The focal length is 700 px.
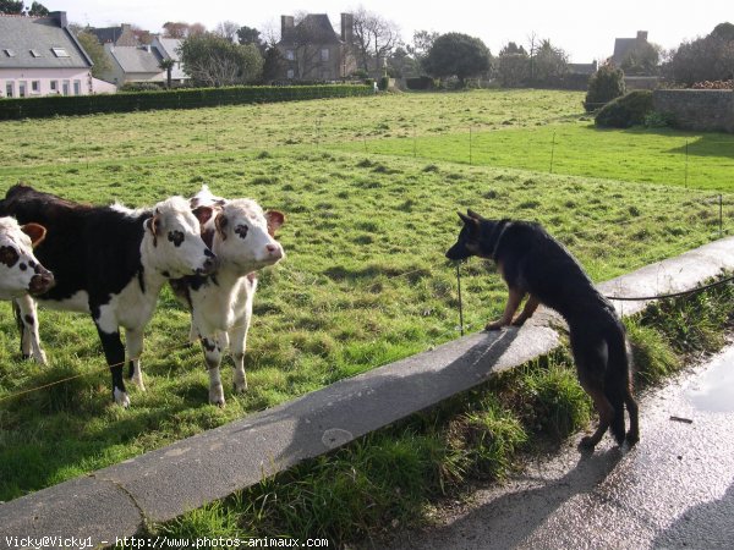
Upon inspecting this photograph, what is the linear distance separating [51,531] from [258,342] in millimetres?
3574

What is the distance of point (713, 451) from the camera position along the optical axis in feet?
17.0

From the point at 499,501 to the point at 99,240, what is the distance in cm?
393

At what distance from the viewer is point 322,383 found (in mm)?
6180

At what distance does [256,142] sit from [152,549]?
22.4 metres

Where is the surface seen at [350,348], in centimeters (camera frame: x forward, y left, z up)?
(681, 16, -72)

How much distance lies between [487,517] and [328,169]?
14268mm

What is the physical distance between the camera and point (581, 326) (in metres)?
5.11

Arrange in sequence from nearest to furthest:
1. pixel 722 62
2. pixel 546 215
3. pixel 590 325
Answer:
pixel 590 325
pixel 546 215
pixel 722 62

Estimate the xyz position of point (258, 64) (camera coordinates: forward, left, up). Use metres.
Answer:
(66.62, 10.31, 20.10)

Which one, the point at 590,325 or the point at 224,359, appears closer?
the point at 590,325

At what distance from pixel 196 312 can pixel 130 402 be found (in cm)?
93

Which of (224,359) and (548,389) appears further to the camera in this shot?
(224,359)

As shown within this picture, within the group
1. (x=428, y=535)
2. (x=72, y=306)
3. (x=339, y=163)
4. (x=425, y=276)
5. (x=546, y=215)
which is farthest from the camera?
(x=339, y=163)

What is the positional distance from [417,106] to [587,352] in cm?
3891

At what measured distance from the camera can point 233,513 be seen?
3.92 metres

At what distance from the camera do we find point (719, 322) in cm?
755

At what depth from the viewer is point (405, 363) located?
580cm

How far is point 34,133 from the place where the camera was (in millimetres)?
29609

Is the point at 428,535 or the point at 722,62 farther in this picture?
the point at 722,62

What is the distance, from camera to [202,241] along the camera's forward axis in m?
5.52

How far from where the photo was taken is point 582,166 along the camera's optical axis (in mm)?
19125

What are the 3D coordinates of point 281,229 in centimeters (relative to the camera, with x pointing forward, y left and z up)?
(1199, 146, 79)
